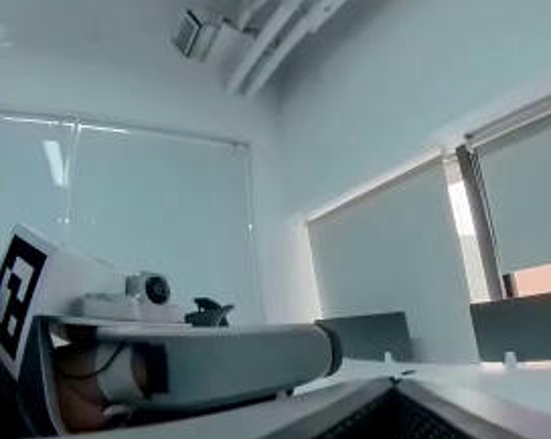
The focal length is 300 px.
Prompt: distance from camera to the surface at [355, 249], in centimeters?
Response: I'd say 186.0 cm.

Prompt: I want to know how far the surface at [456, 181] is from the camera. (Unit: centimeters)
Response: The camera is 131.3 cm from the surface at [456, 181].

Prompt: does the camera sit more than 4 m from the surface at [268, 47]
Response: no

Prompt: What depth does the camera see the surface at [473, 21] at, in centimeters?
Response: 104.1 cm.

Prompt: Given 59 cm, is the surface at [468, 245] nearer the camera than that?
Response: no

